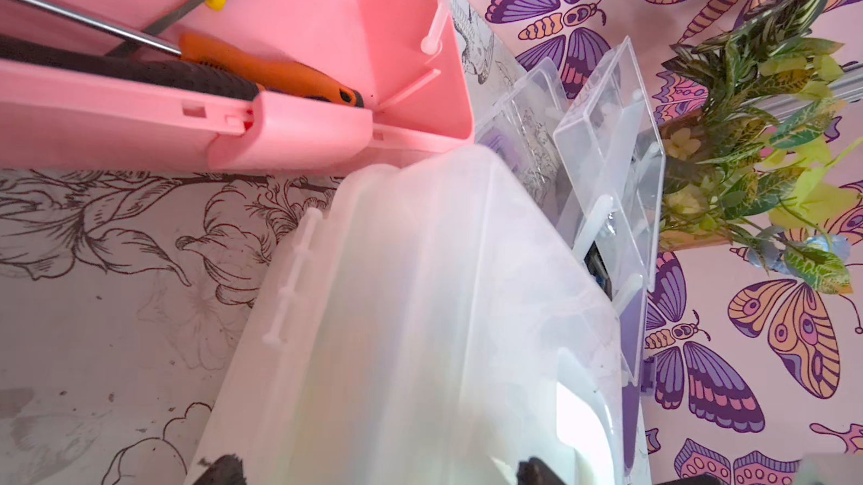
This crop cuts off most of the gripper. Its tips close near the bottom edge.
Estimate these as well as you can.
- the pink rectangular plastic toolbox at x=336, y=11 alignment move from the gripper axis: left 3.2 cm, then up 12.3 cm
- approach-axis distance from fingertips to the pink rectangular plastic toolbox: 24.3 cm
